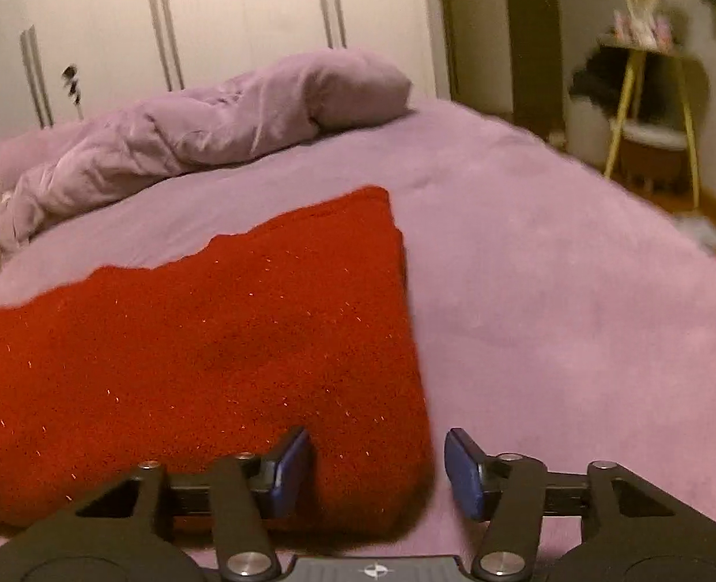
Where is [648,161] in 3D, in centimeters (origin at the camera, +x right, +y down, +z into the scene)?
(130.5, -63.2, 156.7)

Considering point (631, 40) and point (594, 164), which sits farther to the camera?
point (594, 164)

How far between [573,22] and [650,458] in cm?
301.5

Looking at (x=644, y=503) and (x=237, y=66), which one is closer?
(x=644, y=503)

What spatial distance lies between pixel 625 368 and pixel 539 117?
343.2cm

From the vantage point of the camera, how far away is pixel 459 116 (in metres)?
0.813

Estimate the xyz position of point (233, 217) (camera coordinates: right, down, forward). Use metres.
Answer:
(-0.153, -0.093, 0.509)

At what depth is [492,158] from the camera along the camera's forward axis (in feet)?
1.735

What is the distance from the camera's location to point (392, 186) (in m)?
0.486

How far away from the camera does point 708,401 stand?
160 mm

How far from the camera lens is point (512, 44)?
10.114 feet

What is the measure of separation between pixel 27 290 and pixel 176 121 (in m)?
0.448

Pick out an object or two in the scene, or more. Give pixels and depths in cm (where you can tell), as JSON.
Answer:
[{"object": "gold-legged side table", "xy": [628, 92], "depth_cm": 140.0}, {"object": "garment", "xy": [198, 361]}]

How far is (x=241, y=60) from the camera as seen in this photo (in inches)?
71.35

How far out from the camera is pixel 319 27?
69.11 inches

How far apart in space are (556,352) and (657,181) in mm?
2000

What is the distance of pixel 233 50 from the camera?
5.824 feet
